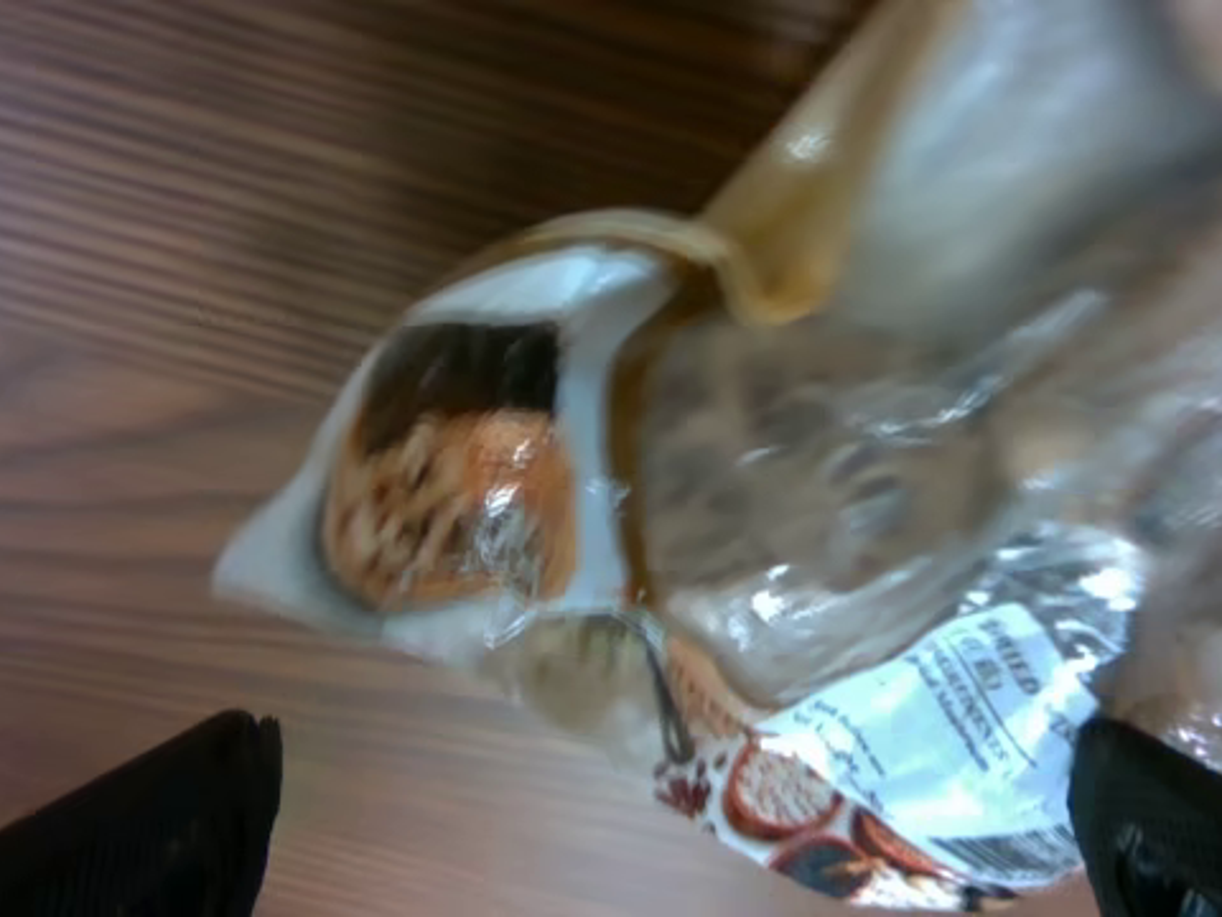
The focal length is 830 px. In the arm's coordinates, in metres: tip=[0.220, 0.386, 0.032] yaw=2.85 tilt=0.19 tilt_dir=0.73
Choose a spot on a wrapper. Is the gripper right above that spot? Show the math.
Wrapper: pixel (961, 447)
Where the gripper would land: (705, 544)
Offset right in the image ~ 0.030 m
Offset up in the image ~ 0.028 m
Image right, in the arm's axes = (cos(yaw), sin(yaw)) = (cos(2.85), sin(2.85)) = (-0.958, 0.287)
Image up, in the arm's axes = (-sin(yaw), cos(yaw)) = (-0.287, -0.958)
Move = offset right * image right + offset up * image up = 0.030 * (-0.958, 0.287) + 0.028 * (-0.287, -0.958) = (-0.037, -0.018) m
Goal = tip + move = (0.220, 0.386) + (-0.037, -0.018) = (0.183, 0.368) m
Length of the move = sqrt((-0.037)**2 + (-0.018)**2) = 0.041 m
Lined up (within 0.02 m)? 0.041 >= 0.02, so no
